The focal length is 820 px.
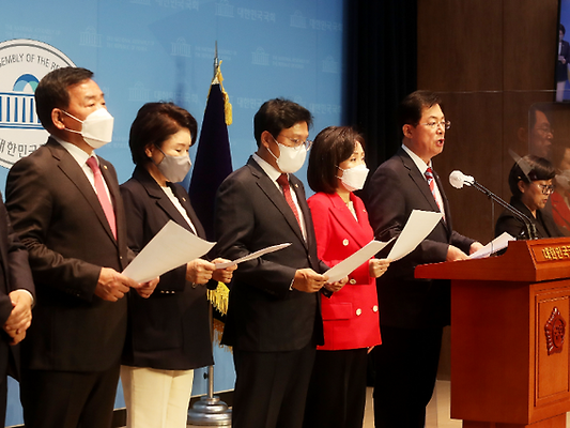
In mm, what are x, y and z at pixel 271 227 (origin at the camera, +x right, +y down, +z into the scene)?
(-54, 51, 3137)

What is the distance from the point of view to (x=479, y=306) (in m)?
3.26

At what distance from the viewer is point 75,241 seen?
2.57 meters

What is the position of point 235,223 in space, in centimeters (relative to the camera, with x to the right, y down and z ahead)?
(-19, 3, 310)

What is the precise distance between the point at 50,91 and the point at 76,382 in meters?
0.96

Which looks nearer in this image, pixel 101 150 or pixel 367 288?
pixel 367 288

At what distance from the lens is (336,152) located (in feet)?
11.2

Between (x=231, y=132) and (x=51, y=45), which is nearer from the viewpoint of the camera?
(x=51, y=45)

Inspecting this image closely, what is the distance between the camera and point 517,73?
6.19 m

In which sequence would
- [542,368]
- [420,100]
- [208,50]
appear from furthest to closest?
[208,50]
[420,100]
[542,368]

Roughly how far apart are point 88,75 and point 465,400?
6.33 feet

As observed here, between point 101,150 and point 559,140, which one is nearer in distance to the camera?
point 559,140

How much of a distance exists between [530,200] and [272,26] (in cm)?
285

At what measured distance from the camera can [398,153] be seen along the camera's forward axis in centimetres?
385

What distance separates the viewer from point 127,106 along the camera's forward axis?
4.96 metres

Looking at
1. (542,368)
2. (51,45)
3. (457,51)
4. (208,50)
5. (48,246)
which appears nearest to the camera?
(48,246)

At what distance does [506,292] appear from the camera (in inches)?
125

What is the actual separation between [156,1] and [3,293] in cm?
322

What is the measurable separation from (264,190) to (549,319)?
4.03ft

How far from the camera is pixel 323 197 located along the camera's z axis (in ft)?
11.3

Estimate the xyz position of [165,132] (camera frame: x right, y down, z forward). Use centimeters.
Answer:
(-44, -30, 299)

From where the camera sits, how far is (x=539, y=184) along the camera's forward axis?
3.65 meters

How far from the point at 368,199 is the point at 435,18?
10.5 ft
